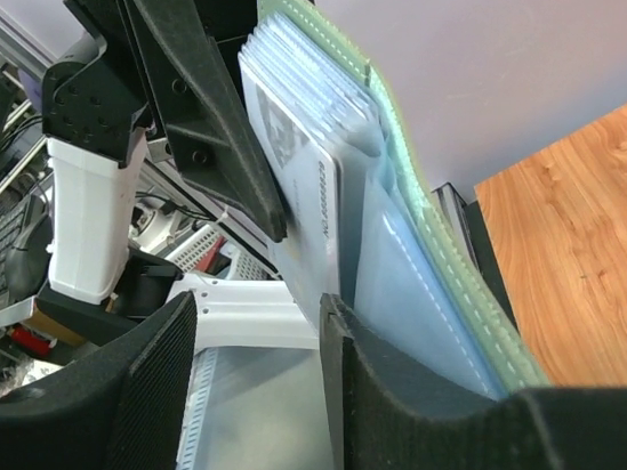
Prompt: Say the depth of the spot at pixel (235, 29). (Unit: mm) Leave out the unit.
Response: 188

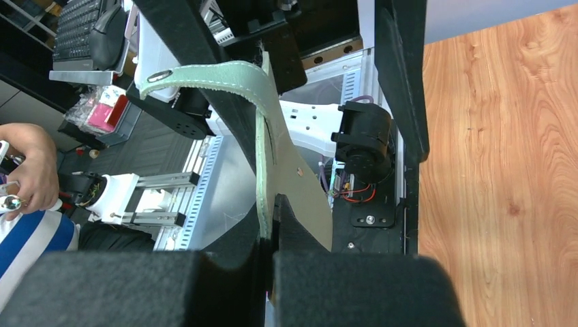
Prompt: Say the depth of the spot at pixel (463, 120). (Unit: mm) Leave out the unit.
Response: 464

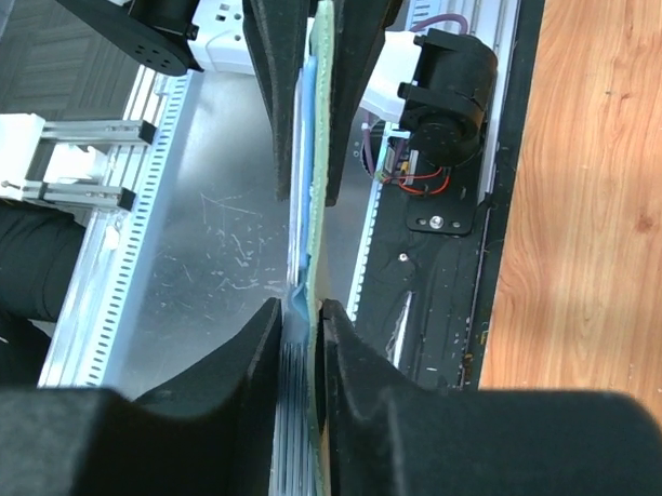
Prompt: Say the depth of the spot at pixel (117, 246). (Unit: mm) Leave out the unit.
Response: 680

